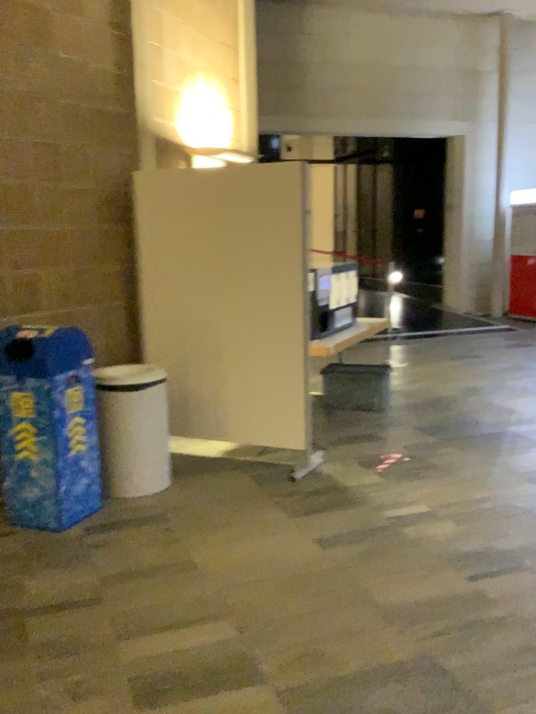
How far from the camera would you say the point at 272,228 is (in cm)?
469

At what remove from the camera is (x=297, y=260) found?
4.71m

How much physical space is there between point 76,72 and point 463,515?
3468mm

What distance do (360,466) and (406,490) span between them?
20.3 inches

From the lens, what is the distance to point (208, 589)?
3297mm

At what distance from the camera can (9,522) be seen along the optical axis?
4.01m

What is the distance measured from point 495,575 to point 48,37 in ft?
12.5

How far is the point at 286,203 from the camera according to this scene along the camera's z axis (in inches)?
183

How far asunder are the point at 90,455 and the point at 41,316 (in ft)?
3.19

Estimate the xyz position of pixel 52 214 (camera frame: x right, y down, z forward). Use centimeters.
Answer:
(-130, -86, 459)

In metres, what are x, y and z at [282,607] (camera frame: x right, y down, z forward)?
(0.06, 1.04, 3.12)

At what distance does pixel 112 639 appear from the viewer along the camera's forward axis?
2.90m

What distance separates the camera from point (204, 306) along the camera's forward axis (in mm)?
4909

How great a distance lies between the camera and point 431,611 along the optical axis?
3.05 m

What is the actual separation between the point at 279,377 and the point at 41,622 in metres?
2.22

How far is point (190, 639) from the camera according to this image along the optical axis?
9.49 feet

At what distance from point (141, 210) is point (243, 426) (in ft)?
5.10

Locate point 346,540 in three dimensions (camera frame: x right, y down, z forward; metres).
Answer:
(0.39, 0.92, 3.78)
